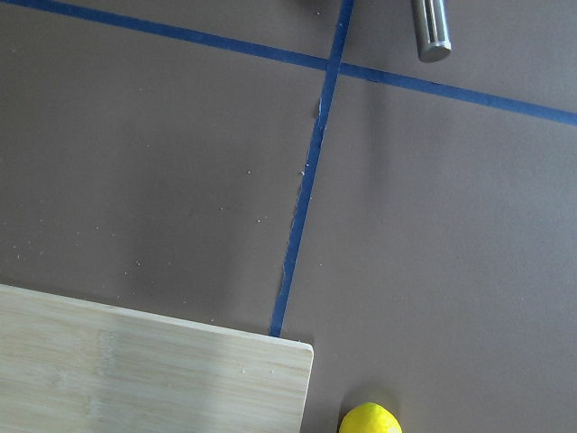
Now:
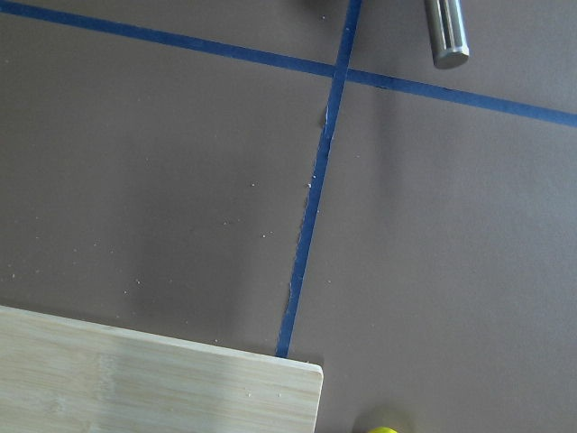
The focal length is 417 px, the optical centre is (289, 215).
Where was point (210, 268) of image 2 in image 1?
[207, 251]
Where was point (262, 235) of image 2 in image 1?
[257, 220]
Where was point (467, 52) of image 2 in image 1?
[449, 47]
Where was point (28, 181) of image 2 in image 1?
[33, 166]
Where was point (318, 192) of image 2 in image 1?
[311, 180]
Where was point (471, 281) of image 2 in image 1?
[454, 266]
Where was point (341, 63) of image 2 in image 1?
[334, 57]
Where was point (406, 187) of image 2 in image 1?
[394, 176]
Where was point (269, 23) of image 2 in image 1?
[266, 17]
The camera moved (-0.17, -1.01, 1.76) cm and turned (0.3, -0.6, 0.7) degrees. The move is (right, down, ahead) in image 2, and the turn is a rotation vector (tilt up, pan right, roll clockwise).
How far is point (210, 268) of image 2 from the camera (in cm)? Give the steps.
Match in image 1: (207, 251)
Lens distortion: small
Without the rotation = (207, 251) rotated by (-0.3, 0.6, -0.7) degrees = (212, 254)
Shift in y = 254 − 268 = -14 px
Pixels from centre = 254 − 215 = 39 px
Depth = (focal length × move down − pixels from centre × move ahead) / shift = (417 × (-1.01) − 39 × 1.76) / (-14) = (-421.17 − 68.64) / (-14) = -489.81 / (-14) = 35.0 cm
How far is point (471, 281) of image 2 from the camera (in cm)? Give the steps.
Match in image 1: (454, 266)
Lens distortion: small
Without the rotation = (454, 266) rotated by (-0.3, 0.6, -0.7) degrees = (460, 266)
Shift in y = 266 − 281 = -15 px
Pixels from centre = 266 − 215 = 51 px
Depth = (focal length × move down − pixels from centre × move ahead) / shift = (417 × (-1.01) − 51 × 1.76) / (-15) = (-421.17 − 89.76) / (-15) = -510.93 / (-15) = 34.1 cm
